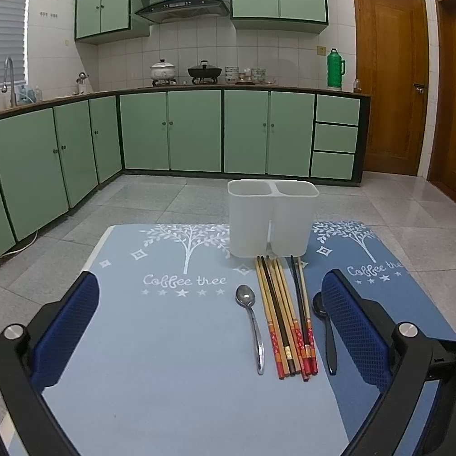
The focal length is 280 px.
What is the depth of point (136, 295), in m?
0.389
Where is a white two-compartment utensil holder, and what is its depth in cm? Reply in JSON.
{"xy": [261, 204], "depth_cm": 43.5}
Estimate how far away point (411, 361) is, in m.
0.049
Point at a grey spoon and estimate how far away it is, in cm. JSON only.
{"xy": [244, 294], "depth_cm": 38.4}
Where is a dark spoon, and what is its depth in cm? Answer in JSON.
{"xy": [331, 359], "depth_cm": 26.7}
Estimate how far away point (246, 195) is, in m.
0.475
